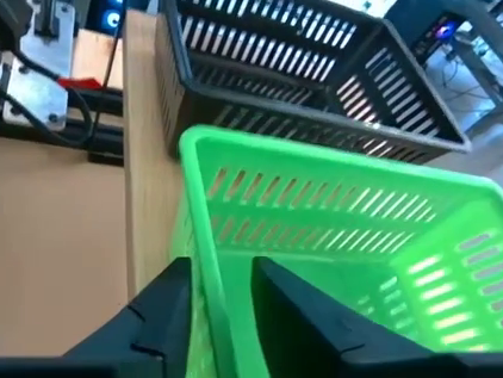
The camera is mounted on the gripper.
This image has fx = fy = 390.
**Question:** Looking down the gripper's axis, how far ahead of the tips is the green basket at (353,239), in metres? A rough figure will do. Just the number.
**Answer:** 0.09

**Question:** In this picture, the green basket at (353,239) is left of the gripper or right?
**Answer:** right

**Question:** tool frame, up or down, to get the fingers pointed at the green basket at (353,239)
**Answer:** down

